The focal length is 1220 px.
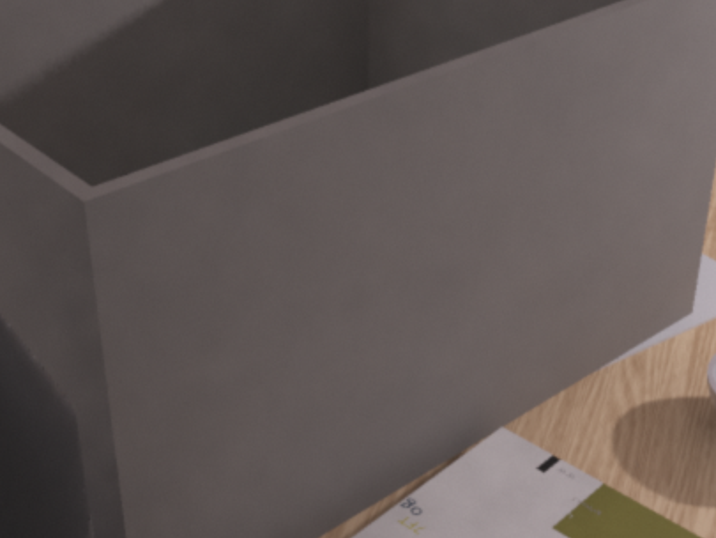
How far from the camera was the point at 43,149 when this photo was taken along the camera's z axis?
2.441 feet

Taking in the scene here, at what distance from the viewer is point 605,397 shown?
2.266 ft

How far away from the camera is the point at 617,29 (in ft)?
1.937

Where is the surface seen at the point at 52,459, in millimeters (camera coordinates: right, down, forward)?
(-89, 55, 355)

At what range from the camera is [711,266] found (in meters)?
0.807

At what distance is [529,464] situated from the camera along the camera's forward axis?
2.044 ft

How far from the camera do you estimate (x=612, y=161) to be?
0.634 meters

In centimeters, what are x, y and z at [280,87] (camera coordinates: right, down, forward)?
(-5.5, -12.8, 85.3)

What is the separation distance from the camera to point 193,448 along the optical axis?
0.509 meters

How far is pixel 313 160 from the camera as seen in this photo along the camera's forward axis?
0.488 meters

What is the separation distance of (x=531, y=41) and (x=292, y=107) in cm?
34.2

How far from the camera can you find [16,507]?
1.131 feet

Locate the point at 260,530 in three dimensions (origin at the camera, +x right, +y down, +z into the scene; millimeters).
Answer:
(-44, 119, 560)

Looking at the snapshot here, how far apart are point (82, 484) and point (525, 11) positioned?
1.604 feet
